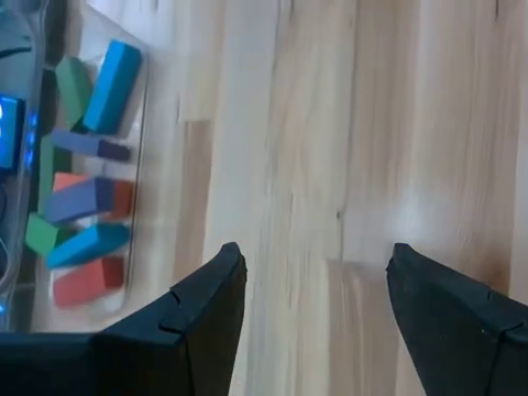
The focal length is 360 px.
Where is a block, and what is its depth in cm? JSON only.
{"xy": [114, 84], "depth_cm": 28.7}
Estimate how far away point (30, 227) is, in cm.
34.0
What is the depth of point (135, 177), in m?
0.287
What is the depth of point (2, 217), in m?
2.590
